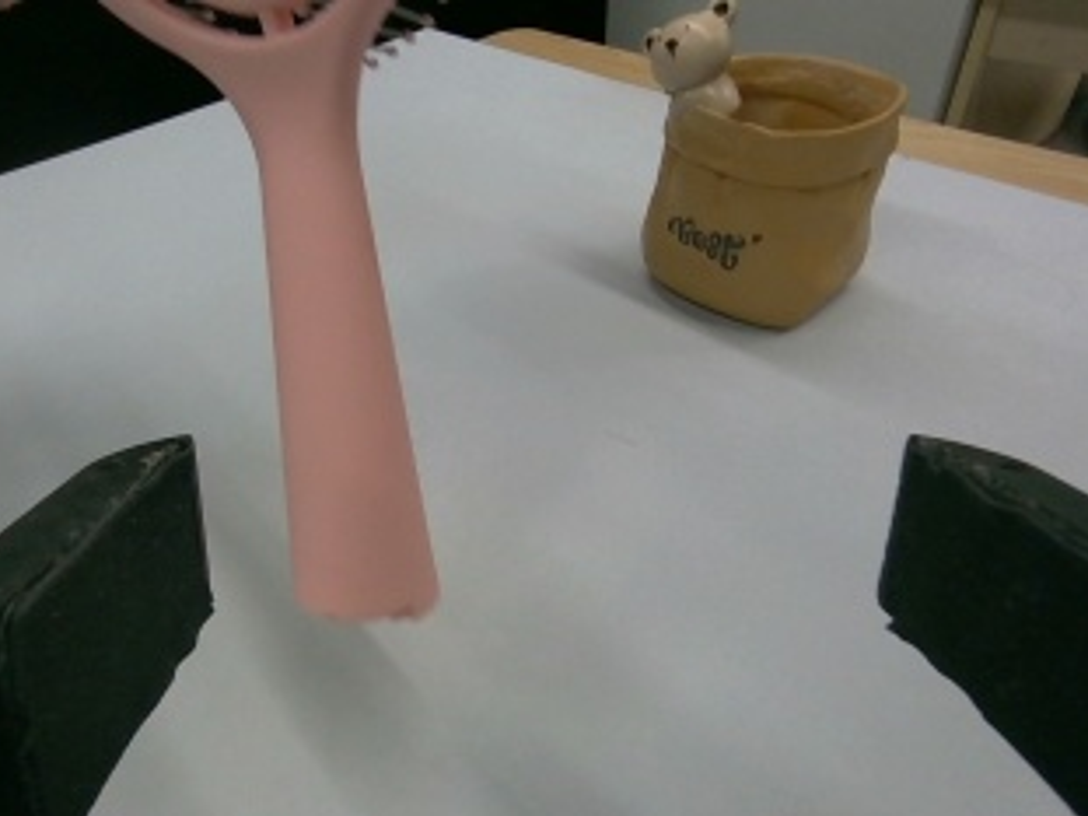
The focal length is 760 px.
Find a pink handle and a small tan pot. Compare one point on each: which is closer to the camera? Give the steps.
Pink handle: at (337, 422), depth ≈ 14.2 cm
Small tan pot: at (764, 187), depth ≈ 25.2 cm
Comparison: 14.2 < 25.2
Closer to the camera: pink handle
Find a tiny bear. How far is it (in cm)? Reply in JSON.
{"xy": [697, 54], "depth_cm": 24.9}
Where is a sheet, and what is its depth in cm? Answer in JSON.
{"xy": [697, 579], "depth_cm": 20.9}
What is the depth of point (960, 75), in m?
1.260
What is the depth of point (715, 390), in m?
0.266
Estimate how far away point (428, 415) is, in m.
0.273
